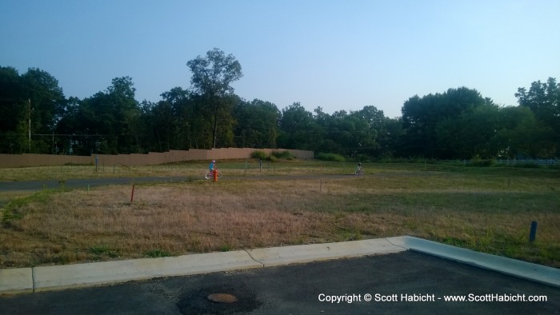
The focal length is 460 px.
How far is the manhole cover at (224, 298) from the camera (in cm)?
621.5
